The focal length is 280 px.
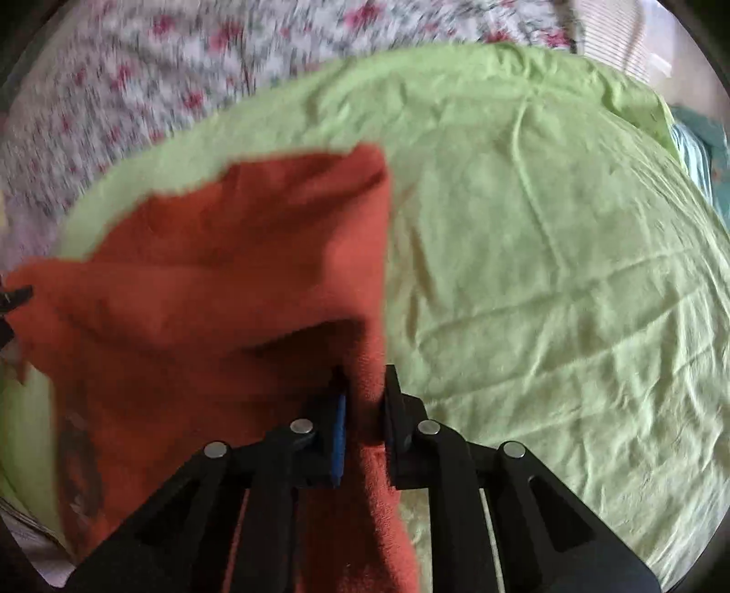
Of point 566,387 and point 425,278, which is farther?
point 425,278

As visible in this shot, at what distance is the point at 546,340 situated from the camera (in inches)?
5.01

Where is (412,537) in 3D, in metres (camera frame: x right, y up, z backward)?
(0.025, -0.116, -0.100)

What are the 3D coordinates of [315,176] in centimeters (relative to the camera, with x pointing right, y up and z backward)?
(-3.7, 9.9, -20.6)

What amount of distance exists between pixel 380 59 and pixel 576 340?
13.39 inches

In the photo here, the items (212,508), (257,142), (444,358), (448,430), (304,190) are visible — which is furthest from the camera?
(257,142)

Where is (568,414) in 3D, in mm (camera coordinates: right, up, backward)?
(106, -59, -107)

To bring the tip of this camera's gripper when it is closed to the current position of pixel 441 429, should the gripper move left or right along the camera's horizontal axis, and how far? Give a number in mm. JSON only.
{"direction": "right", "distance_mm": 23}

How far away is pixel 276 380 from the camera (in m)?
0.15

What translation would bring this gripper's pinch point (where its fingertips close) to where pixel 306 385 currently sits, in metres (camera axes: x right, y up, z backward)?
(-0.032, -0.010, -0.017)

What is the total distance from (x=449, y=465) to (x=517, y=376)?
0.281 ft

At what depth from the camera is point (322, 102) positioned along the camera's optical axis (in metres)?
0.25

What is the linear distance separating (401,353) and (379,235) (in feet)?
0.22

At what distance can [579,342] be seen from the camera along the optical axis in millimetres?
121

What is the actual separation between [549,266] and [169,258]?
1.067ft

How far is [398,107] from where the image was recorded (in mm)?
239

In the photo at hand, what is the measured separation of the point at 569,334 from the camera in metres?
0.12

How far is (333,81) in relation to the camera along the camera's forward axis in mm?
251

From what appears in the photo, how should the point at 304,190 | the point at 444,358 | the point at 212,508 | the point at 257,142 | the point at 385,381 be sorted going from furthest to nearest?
the point at 257,142, the point at 304,190, the point at 444,358, the point at 385,381, the point at 212,508

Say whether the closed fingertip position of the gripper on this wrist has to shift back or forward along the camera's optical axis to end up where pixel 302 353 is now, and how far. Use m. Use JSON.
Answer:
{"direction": "forward", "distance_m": 0.021}

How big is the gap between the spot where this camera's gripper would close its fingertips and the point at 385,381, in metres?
0.03

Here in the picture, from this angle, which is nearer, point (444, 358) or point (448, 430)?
point (448, 430)

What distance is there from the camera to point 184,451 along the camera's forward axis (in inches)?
5.67

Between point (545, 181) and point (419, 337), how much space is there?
16.3 centimetres

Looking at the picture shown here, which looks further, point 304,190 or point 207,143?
point 207,143

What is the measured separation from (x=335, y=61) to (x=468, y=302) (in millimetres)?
336

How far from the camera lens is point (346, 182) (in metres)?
0.20
